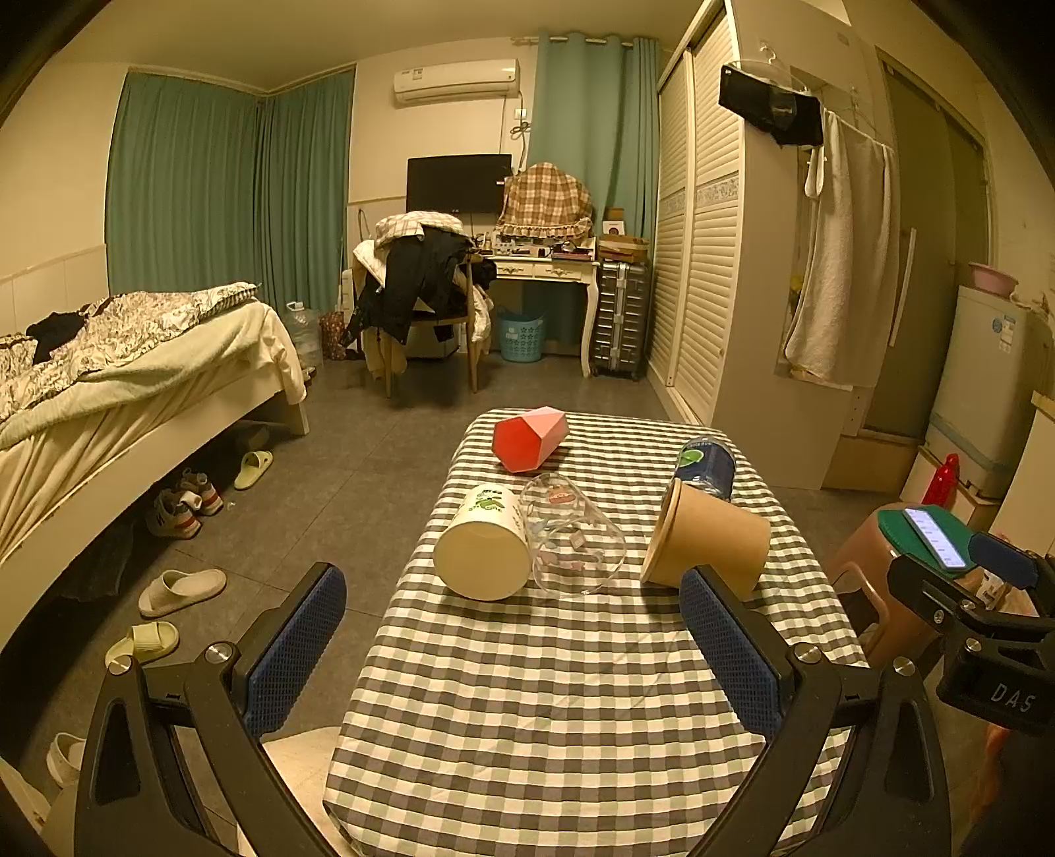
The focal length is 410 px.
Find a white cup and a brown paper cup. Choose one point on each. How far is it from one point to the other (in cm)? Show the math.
White cup: pixel (481, 558), depth ~ 27.8 cm
Brown paper cup: pixel (701, 528), depth ~ 26.3 cm
Gap in the image plane ~ 15.7 cm
Depth gap = 27.8 - 26.3 = 1.5 cm
Straight-line distance = sqrt(gap in the image plane**2 + depth gap**2) = sqrt(15.7**2 + 1.5**2) = 15.8 cm
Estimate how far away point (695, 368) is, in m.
1.64
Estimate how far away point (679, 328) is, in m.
1.85
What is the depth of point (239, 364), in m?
1.12
